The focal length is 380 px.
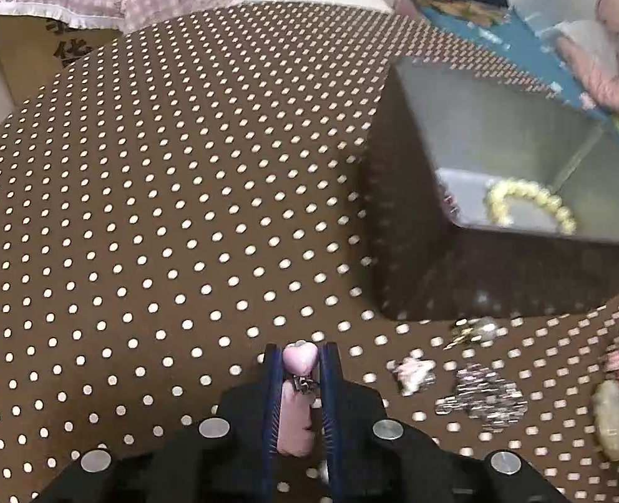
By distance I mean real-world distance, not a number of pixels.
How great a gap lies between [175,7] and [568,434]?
2.761ft

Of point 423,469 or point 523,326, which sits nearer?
point 423,469

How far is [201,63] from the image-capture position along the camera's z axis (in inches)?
9.72

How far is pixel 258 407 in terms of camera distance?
0.083m

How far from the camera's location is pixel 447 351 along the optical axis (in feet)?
0.513

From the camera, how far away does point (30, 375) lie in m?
0.122

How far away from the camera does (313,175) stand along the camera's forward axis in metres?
0.199

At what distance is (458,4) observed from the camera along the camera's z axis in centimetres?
108.7

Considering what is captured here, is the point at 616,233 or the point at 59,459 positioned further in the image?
the point at 616,233

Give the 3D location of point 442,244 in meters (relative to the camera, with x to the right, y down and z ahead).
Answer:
(0.041, -0.002, 0.114)

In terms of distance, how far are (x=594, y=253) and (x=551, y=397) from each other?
7.6cm

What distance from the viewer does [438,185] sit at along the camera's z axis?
0.112 m

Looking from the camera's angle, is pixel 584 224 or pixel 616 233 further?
pixel 584 224

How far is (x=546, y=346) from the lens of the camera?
0.164 m

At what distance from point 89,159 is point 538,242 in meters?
0.216

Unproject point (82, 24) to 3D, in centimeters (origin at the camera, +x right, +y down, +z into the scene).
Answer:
(-43.6, -44.1, 55.3)

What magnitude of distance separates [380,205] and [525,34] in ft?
5.285

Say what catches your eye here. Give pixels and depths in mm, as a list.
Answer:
- pink heart charm (301, 357): 118 mm
- beige stone (614, 420): 136 mm
- small bow (414, 370): 142 mm
